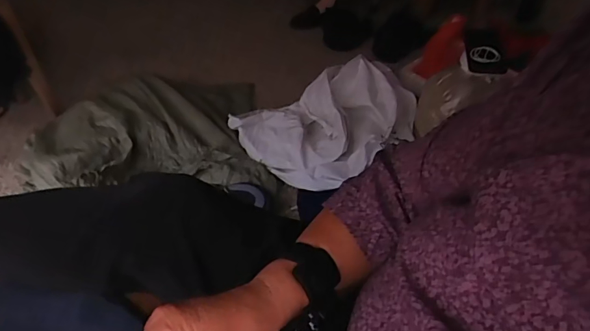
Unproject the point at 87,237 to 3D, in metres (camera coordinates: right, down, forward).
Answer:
(-0.231, 0.080, 0.477)

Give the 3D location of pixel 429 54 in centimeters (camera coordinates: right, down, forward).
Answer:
(38.2, -31.4, 121.4)

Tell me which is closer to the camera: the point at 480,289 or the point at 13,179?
the point at 480,289

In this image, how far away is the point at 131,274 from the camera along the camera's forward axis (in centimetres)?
48.0

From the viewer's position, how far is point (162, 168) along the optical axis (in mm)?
1214

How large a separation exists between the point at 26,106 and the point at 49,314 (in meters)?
1.127

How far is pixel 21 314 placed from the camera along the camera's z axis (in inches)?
19.93

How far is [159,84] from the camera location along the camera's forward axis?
136.8 centimetres

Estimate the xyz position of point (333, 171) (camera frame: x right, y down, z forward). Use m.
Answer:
(0.098, 0.016, 1.101)

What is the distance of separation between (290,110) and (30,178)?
0.746 m

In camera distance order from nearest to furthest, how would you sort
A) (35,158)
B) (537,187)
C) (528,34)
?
(537,187), (35,158), (528,34)

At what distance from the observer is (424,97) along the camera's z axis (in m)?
1.010

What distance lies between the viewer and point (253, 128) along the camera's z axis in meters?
1.187

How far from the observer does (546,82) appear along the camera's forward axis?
0.249 m

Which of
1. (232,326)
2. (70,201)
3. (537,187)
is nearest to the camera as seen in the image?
(537,187)

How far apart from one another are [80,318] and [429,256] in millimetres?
428

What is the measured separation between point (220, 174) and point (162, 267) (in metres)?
0.698

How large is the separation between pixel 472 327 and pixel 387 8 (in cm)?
144.4

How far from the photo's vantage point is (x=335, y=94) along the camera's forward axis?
1121 millimetres

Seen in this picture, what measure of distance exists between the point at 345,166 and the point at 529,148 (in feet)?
2.841

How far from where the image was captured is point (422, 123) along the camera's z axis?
40.34 inches

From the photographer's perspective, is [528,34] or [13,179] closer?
[13,179]
